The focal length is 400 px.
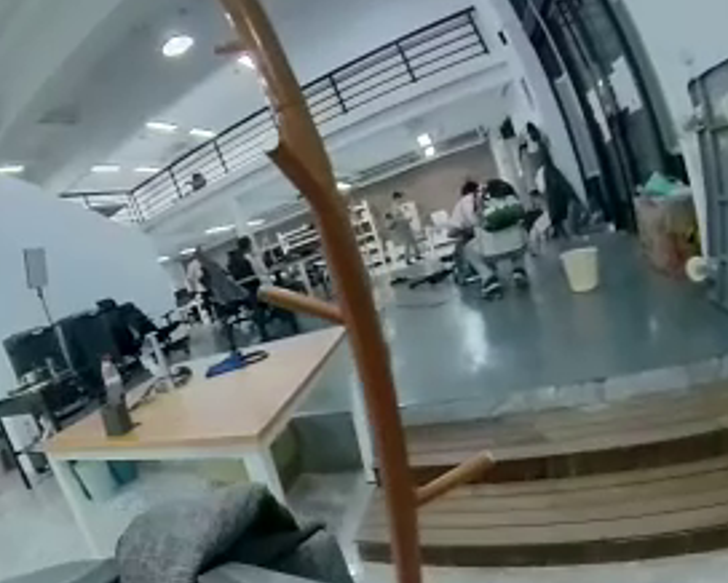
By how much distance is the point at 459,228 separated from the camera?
12.689ft

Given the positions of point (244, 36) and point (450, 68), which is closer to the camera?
point (244, 36)

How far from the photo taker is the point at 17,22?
4.807 ft

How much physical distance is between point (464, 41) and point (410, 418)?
241.89 inches

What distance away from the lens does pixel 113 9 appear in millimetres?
1600

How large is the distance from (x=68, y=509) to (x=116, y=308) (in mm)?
3162

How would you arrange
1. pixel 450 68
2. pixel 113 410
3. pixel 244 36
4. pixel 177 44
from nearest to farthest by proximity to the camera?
pixel 244 36 → pixel 113 410 → pixel 177 44 → pixel 450 68

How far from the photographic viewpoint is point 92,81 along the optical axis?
4485mm

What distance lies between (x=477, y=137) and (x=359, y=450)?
604.4 centimetres

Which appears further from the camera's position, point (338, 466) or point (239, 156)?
point (239, 156)

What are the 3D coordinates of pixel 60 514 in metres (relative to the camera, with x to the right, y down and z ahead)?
(-1.943, 1.526, 1.921)

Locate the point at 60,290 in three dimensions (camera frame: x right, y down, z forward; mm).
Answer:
(-3324, -149, 3715)

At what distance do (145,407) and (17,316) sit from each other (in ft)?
10.222

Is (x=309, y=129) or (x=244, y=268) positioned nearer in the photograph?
(x=309, y=129)

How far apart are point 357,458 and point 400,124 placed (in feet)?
19.650

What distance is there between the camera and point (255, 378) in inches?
53.75

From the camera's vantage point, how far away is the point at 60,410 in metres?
2.104

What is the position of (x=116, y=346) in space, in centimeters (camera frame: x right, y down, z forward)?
(-296.4, 60.9, 430.5)

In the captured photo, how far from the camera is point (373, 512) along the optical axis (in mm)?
1551

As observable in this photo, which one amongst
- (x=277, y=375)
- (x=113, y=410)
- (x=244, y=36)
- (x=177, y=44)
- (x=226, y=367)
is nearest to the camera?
(x=244, y=36)

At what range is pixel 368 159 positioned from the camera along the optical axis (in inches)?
282.67

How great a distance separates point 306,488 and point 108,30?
2626 millimetres

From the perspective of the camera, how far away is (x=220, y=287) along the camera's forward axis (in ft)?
5.305
